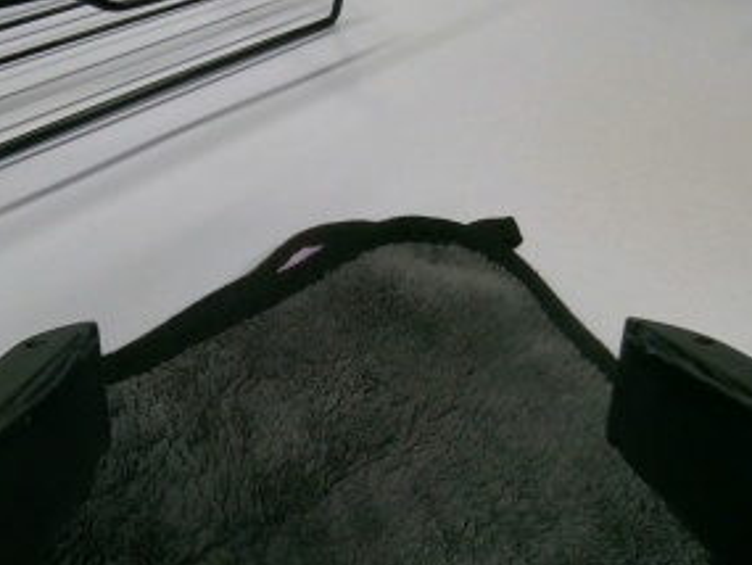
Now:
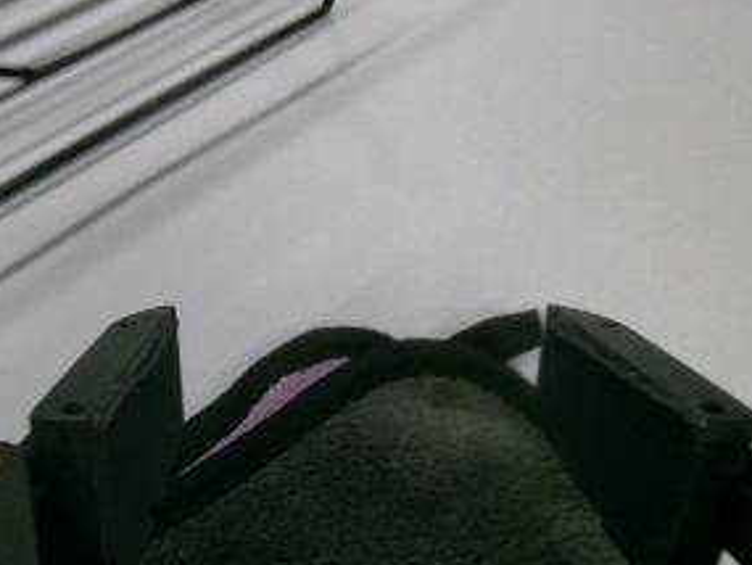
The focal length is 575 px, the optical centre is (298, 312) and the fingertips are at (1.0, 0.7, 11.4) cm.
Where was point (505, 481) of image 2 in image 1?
[493, 310]
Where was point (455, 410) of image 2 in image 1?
[449, 266]
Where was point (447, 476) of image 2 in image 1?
[444, 304]
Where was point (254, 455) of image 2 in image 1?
[282, 289]
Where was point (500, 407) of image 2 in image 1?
[485, 263]
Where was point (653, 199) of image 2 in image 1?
[604, 162]
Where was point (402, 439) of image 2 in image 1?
[407, 276]
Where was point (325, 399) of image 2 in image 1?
[342, 251]
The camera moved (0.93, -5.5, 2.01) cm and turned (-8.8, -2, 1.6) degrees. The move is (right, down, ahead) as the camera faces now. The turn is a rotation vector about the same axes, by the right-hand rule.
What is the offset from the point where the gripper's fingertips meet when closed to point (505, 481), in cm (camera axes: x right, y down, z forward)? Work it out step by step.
Same point in image 1: (493, 310)
Lens distortion: small
Without the rotation = (493, 310) rotated by (8.8, 2, -1.6) degrees = (517, 214)
Shift in y = 214 − 481 = -267 px
Pixels from centre = 214 − 312 = -98 px
Depth = (focal length × move down − pixels from centre × move ahead) / shift = (575 × (-5.5) − (-98) × 2.01) / (-267) = (-3162.5 − (-196.98)) / (-267) = -2965.52 / (-267) = 11.1 cm
Right of the camera = (x − centre x) × depth / focal length = (505 − 298) × 11.1 / 575 = 4.0 cm
Down from the camera = (y − centre y) × depth / focal length = (481 − 312) × 11.1 / 575 = 3.3 cm
From the fingertips = (right, down, depth) − fingertips = (4.0, 3.3, 11.1) − (1.0, 0.7, 11.4) = (3.0, 2.6, -0.3) cm
Between the fingers? no
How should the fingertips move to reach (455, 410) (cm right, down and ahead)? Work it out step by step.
Same point in image 1: (449, 266)
Lens distortion: small
Without the rotation = (449, 266) rotated by (8.8, 2, -1.6) degrees = (472, 170)
Shift in y = 170 − 410 = -240 px
Pixels from centre = 170 − 312 = -142 px
Depth = (focal length × move down − pixels from centre × move ahead) / shift = (575 × (-5.5) − (-142) × 2.01) / (-240) = (-3162.5 − (-285.42)) / (-240) = -2877.08 / (-240) = 12.0 cm
Right of the camera = (x − centre x) × depth / focal length = (455 − 298) × 12.0 / 575 = 3.3 cm
Down from the camera = (y − centre y) × depth / focal length = (410 − 312) × 12.0 / 575 = 2.0 cm
From the fingertips = (right, down, depth) − fingertips = (3.3, 2.0, 12.0) − (1.0, 0.7, 11.4) = (2.3, 1.3, 0.6) cm
Between the fingers? maybe
